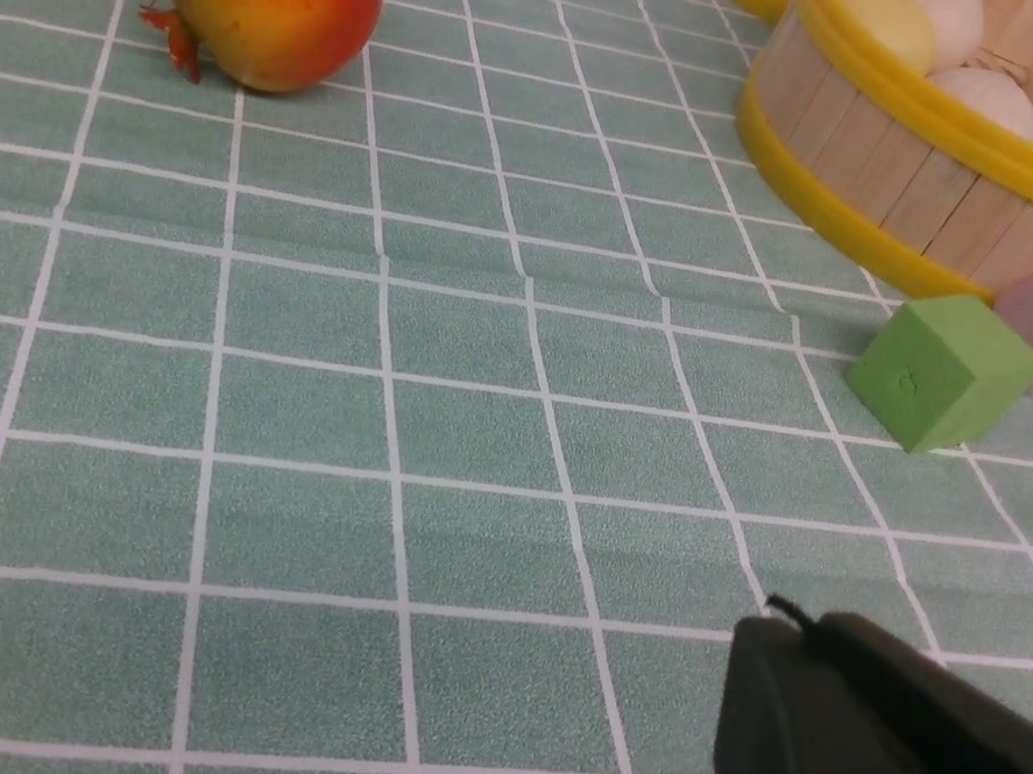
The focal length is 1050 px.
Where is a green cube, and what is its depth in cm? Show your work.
Location: (942, 370)
Edge pixels: (887, 431), (996, 313)
Size in pixels = √((996 − 887)² + (431 − 313)²) = 161 px
Actual size ≈ 4.8 cm
Distance = focal length × actual size ÷ size in pixels = 1050 × 4.8 ÷ 161 = 31.3 cm
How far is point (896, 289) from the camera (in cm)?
38.0
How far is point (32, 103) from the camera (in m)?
0.322
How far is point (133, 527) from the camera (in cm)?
22.3
